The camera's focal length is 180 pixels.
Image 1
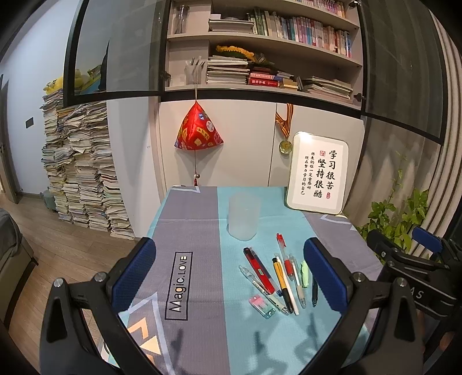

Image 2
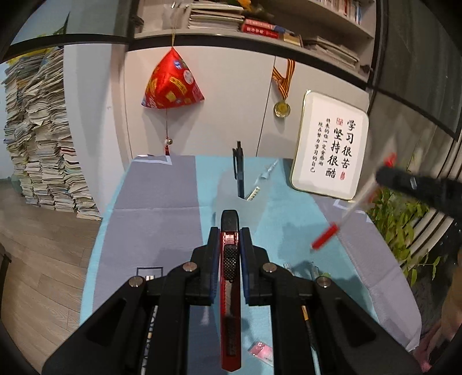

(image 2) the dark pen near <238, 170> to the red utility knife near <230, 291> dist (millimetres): 181
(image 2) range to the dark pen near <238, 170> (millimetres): 255
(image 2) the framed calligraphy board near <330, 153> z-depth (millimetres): 367
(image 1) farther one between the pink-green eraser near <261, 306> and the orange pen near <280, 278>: orange pen
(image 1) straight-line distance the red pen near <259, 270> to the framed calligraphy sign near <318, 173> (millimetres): 348
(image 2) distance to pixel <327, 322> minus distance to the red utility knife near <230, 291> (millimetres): -54
